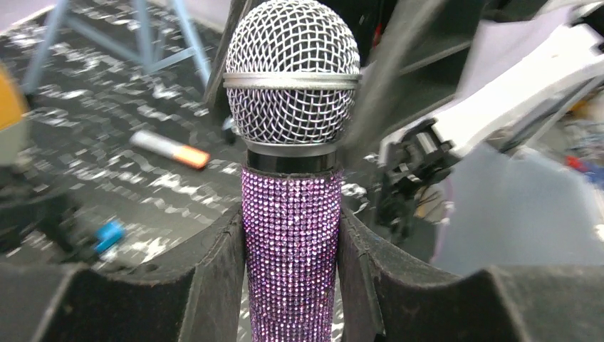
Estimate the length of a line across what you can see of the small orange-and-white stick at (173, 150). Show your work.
True span: about 12.5 cm
Opposite edges: (133, 134), (207, 163)
Apparent span = sqrt((207 - 133)^2 + (163 - 134)^2) = 79 px
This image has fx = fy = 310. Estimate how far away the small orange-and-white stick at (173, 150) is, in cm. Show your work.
Distance = focal length * true span / apparent span = 310 * 12.5 / 79 = 49.1 cm
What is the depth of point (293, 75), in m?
0.091
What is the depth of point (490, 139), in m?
0.749
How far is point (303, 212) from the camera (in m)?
0.109
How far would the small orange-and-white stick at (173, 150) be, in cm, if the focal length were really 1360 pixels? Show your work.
Distance = focal length * true span / apparent span = 1360 * 12.5 / 79 = 215.2 cm
